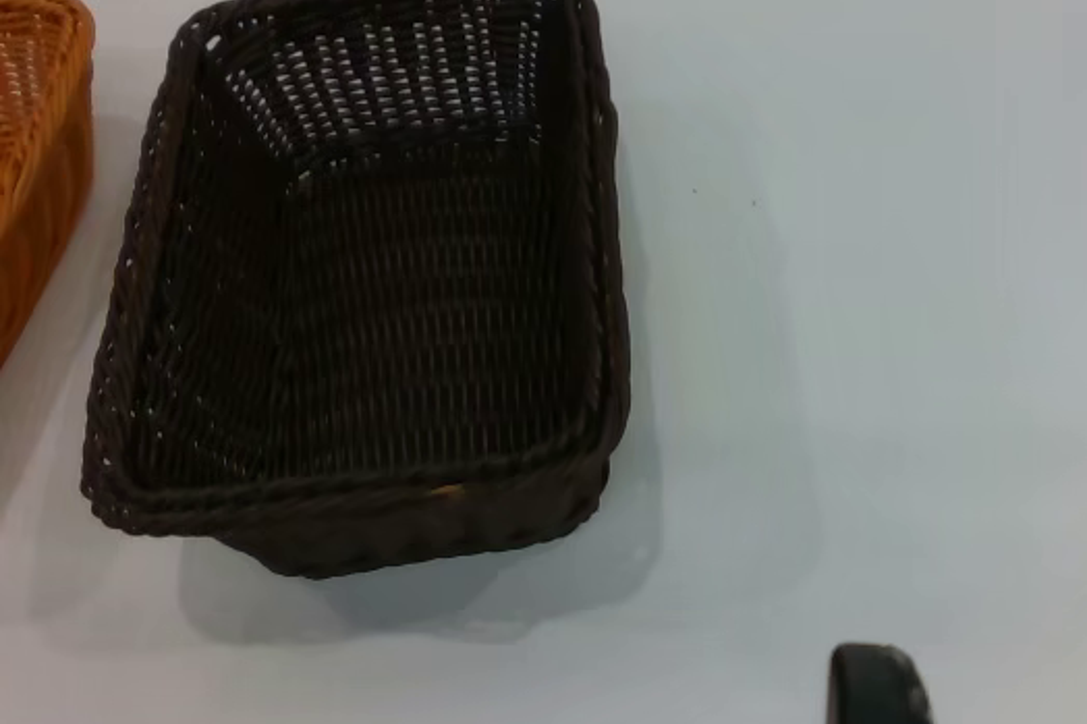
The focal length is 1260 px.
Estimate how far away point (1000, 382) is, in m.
0.56
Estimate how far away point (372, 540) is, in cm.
49.2
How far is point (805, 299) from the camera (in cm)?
59.0
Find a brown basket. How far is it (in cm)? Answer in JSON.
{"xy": [361, 368], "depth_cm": 58.4}
